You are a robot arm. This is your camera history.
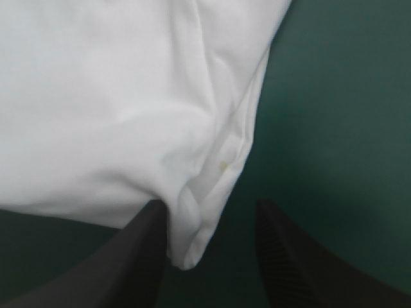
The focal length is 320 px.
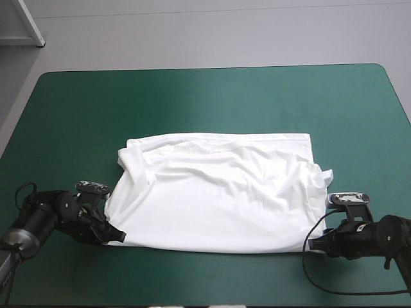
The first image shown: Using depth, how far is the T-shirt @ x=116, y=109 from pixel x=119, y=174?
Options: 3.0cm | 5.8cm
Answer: 3.0cm
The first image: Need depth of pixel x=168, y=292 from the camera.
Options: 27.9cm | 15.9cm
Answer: 15.9cm
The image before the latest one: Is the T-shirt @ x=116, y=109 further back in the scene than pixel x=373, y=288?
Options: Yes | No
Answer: Yes
